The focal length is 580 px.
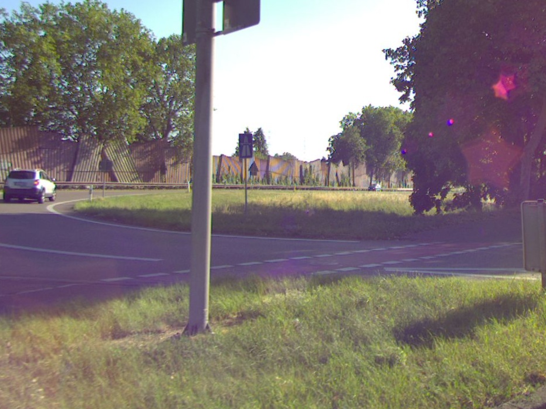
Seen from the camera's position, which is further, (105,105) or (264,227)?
(105,105)

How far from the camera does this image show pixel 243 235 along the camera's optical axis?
16805mm

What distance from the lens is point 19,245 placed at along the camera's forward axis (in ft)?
44.4

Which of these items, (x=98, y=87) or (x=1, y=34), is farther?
(x=98, y=87)

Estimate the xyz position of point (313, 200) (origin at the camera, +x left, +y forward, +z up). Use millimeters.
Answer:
(-3781, 52508, 388)

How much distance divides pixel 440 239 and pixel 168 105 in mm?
52013

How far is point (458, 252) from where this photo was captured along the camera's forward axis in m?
12.6

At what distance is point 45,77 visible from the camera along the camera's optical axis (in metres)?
54.6

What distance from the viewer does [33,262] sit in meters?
11.1

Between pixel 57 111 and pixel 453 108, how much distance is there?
155 ft

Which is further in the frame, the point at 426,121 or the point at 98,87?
the point at 98,87

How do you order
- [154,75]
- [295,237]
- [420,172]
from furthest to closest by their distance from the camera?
[154,75] > [420,172] > [295,237]

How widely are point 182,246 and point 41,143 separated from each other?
140 ft

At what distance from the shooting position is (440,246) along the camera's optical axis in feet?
46.0

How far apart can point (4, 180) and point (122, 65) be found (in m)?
27.8

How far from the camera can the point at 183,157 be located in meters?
68.2

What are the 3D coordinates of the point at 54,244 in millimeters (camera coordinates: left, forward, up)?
(4853, 13948, -838)

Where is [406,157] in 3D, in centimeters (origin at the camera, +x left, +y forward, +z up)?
(-850, 3608, 285)

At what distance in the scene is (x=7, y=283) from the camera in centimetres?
876

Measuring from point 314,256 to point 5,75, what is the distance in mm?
44051

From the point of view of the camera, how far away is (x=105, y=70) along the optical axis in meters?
58.8

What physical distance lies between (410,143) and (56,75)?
30.2 metres

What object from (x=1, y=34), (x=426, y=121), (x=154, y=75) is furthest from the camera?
(x=154, y=75)
